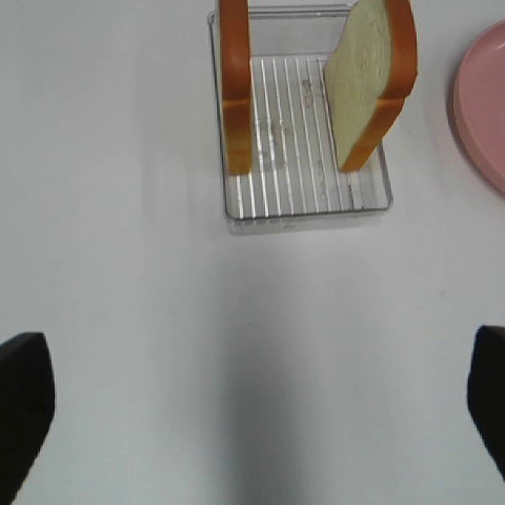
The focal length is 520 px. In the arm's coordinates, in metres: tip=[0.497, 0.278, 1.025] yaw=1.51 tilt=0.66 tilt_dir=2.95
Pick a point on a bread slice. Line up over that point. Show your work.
Bread slice: pixel (238, 21)
Going straight down, the gripper lands at: (212, 376)
Offset right in the picture ≈ 0.005 m
Offset up in the picture ≈ 0.222 m
Picture right, in the arm's axes = (cos(yaw), sin(yaw)) = (cos(1.51), sin(1.51)) = (0.061, 0.998)
Picture up, in the arm's axes = (-sin(yaw), cos(yaw)) = (-0.998, 0.061)
Move = offset right · picture right + offset up · picture up = 0.005 · (0.061, 0.998) + 0.222 · (-0.998, 0.061) = (-0.221, 0.019) m
Target = tip + move = (0.497, 0.278) + (-0.221, 0.019) = (0.276, 0.297) m
Distance to move = √((-0.221)² + 0.019²) = 0.222 m
Lined up to begin with (within 0.02 m)? 0.222 ≥ 0.02, so no
